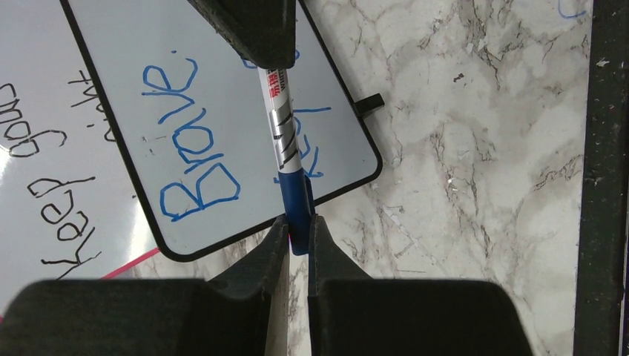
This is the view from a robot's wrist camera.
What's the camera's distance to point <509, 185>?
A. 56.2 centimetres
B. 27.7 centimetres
B
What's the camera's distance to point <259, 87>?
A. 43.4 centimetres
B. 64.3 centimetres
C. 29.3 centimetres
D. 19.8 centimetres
C
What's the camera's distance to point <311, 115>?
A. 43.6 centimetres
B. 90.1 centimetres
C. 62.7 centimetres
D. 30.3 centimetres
D
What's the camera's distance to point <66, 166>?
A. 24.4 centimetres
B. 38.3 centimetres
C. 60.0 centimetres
B
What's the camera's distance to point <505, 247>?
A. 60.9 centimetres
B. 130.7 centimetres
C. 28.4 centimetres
C
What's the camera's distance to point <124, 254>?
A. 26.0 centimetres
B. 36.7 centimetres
B
